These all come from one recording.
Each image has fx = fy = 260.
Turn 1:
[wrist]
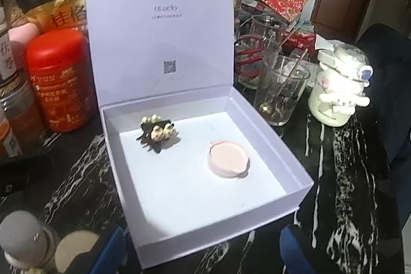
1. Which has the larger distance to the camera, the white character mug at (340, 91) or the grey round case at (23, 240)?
the white character mug
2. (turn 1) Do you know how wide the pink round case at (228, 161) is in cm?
approx. 6.2 cm
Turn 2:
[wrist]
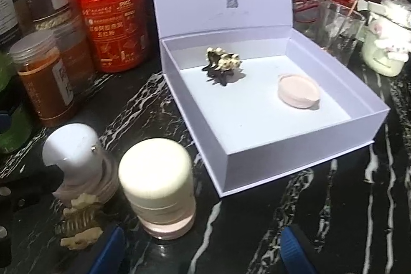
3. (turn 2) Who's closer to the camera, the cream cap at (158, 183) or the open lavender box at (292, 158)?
the cream cap
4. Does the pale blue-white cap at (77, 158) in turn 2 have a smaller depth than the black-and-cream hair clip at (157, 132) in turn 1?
yes
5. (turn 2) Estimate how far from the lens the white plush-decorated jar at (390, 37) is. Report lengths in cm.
approx. 33.5 cm
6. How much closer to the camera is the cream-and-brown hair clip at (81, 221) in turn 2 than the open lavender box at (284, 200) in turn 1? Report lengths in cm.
11.0 cm
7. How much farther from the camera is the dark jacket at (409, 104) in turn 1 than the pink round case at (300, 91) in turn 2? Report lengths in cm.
13.3 cm
